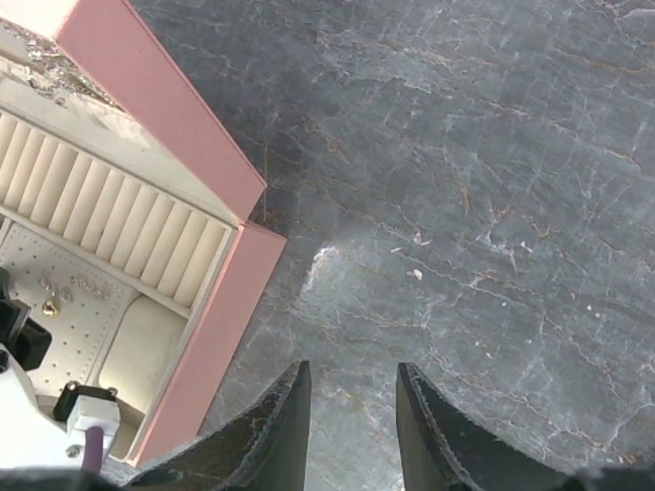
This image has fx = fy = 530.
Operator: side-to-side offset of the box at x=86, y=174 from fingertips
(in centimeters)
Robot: 18.1 centimeters to the left.
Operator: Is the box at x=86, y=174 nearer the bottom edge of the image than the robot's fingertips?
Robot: No.
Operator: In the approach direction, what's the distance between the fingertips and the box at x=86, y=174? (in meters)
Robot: 0.216 meters.
